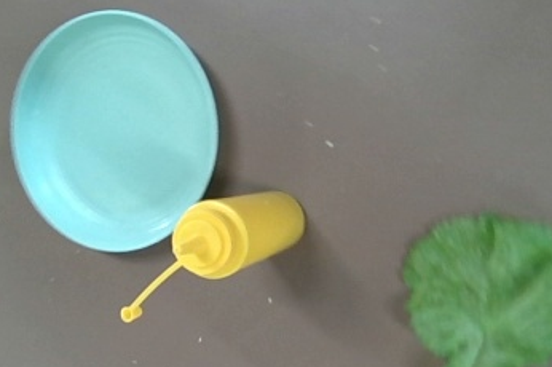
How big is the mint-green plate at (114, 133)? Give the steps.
True size ≈ 19.7 cm
Edge pixels: (114, 11), (114, 251)
Apparent size = 251 − 11 = 240 px
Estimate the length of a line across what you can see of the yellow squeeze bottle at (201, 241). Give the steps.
True size ≈ 4.3 cm
Edge pixels: (187, 211), (218, 278)
Apparent size = √((218 − 187)² + (278 − 211)²) = 74 px
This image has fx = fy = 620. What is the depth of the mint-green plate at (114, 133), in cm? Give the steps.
Depth = focal length × true size / apparent size = 620 × 19.7 / 240 = 50.9 cm
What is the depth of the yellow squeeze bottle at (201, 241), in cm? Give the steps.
Depth = focal length × true size / apparent size = 620 × 4.3 / 74 = 36.0 cm
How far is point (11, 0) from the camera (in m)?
0.56
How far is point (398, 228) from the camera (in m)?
0.47
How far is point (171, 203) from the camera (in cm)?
51.7
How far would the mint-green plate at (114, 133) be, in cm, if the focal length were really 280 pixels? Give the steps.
Depth = focal length × true size / apparent size = 280 × 19.7 / 240 = 23.0 cm
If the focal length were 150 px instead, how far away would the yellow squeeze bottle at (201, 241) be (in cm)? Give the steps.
Depth = focal length × true size / apparent size = 150 × 4.3 / 74 = 8.7 cm
